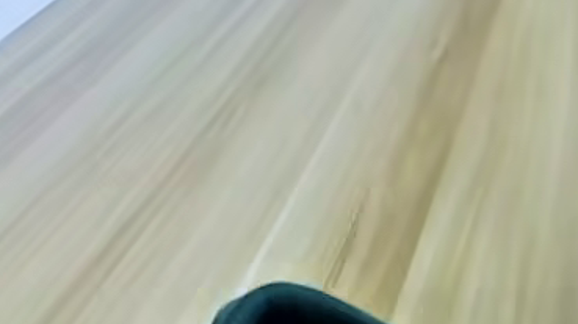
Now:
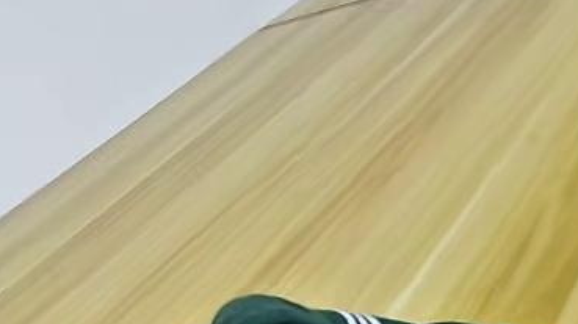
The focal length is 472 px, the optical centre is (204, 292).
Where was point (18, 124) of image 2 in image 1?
out of view
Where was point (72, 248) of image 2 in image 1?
out of view
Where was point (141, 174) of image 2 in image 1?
out of view
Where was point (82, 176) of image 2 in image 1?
out of view
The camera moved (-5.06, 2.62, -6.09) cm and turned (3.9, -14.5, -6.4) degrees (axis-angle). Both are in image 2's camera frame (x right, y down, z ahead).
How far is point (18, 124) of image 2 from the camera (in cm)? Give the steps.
In image 1: out of view, so can't triangulate
Depth by eye ≈ 76.4 cm
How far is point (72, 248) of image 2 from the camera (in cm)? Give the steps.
In image 1: out of view, so can't triangulate
Depth by eye ≈ 60.6 cm
